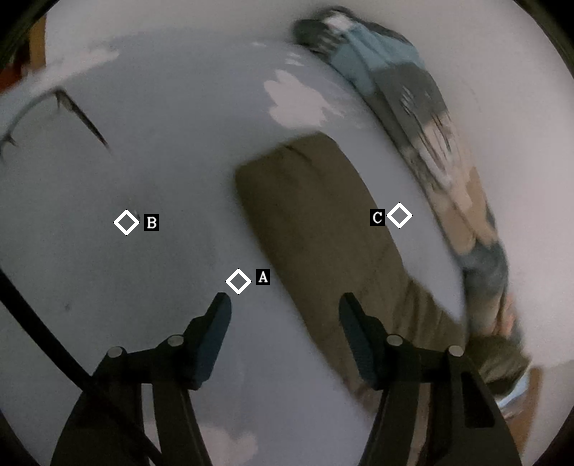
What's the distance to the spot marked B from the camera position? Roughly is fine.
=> 12cm
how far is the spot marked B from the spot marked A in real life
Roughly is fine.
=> 9cm
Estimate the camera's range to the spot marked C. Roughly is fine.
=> 31cm
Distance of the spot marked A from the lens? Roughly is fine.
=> 15cm
